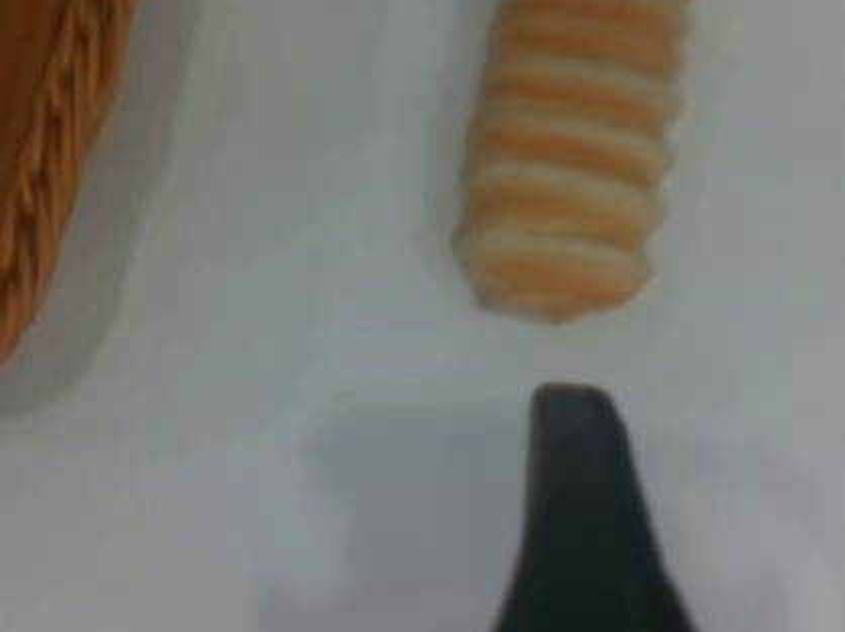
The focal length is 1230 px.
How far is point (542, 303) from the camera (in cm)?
36.7
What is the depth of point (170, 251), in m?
0.391
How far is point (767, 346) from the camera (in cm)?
39.6
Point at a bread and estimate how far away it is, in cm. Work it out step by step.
Pixel: (569, 158)
Edge pixels: (484, 86), (674, 114)
Apparent span = sqrt((674 - 484)**2 + (114 - 86)**2) = 192 px
Real span ~ 5.8 cm
Distance = focal length * real span / apparent span = 1230 * 5.8 / 192 = 37.2 cm
